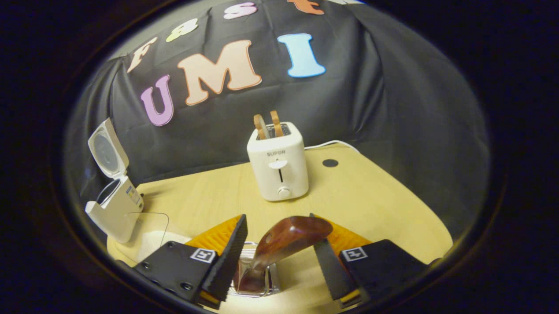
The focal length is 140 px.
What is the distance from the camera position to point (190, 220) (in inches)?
11.87

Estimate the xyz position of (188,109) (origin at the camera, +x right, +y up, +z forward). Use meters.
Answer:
(-0.438, 0.263, 0.548)

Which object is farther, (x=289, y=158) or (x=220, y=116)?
(x=220, y=116)

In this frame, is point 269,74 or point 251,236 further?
point 269,74

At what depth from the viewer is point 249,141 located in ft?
1.055

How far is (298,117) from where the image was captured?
612mm

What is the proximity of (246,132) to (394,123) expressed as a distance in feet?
2.491

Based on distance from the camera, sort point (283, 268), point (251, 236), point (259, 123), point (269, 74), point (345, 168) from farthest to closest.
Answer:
point (269, 74) → point (345, 168) → point (259, 123) → point (251, 236) → point (283, 268)

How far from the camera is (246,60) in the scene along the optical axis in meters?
0.487

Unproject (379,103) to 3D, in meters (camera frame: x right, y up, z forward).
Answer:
(0.522, 0.325, 0.560)

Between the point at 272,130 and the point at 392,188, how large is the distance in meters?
0.399

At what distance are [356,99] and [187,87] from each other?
81.2 cm

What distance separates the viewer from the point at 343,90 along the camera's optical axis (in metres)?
0.548

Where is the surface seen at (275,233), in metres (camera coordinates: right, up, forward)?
(-0.002, -0.063, 0.089)

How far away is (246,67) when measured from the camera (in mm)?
504

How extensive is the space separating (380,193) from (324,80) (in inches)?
22.09

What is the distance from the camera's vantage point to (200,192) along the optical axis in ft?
1.401

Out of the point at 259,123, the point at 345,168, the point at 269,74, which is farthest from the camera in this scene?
the point at 269,74

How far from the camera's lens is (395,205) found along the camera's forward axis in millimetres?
238

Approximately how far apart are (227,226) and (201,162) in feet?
2.241

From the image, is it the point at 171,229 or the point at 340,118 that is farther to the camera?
the point at 340,118

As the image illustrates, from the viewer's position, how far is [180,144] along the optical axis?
619mm

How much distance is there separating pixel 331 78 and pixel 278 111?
1.015 feet
